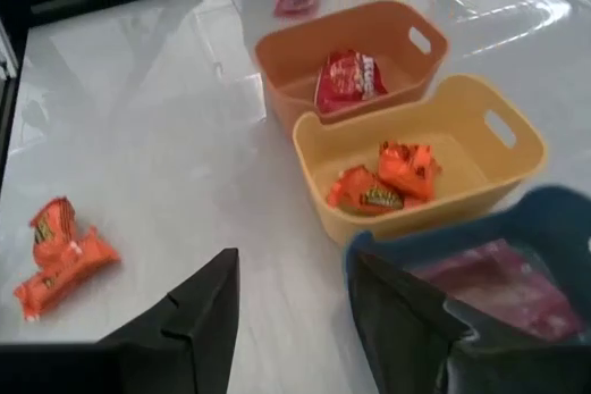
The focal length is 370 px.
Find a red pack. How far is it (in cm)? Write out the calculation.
Pixel: (351, 80)
Edges: (316, 87), (377, 67)
Size in pixels = √((377 - 316)² + (87 - 67)²) = 64 px
Real size ≈ 5.8 cm
Depth = focal length · real size / size in pixels = 370 · 5.8 / 64 = 33.5 cm
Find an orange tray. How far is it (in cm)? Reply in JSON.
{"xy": [487, 164], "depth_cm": 28.4}
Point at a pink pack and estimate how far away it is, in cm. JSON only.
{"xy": [487, 276], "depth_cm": 24.0}
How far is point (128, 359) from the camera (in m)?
0.035
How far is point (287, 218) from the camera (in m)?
0.299
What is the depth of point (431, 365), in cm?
6.6
